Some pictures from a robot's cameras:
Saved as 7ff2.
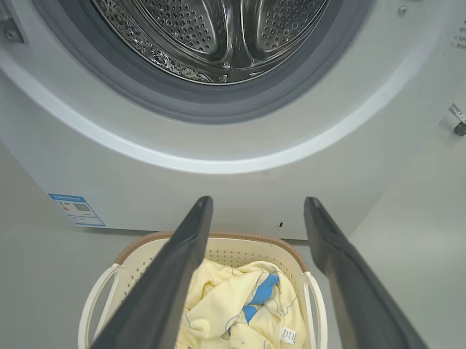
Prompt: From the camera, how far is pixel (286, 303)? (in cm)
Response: 34.6 cm

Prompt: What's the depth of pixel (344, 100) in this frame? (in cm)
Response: 27.1 cm

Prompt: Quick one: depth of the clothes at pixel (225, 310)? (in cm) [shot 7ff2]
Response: 32.0 cm

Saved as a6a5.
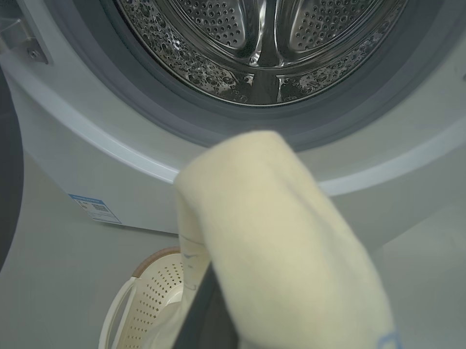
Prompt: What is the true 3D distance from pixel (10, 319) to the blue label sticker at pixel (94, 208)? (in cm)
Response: 23.6 cm

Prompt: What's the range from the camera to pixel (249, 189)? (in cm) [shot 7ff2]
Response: 38.7 cm

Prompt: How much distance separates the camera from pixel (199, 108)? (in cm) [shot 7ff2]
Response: 30.5 cm

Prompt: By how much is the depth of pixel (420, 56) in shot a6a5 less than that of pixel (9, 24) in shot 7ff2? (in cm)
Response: 7.5 cm

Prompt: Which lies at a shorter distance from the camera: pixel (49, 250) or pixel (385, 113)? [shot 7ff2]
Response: pixel (385, 113)

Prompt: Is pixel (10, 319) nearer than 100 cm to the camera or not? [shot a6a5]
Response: yes

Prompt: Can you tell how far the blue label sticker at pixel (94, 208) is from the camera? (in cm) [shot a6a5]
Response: 48.7 cm

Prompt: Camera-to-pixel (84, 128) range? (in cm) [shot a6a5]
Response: 29.8 cm

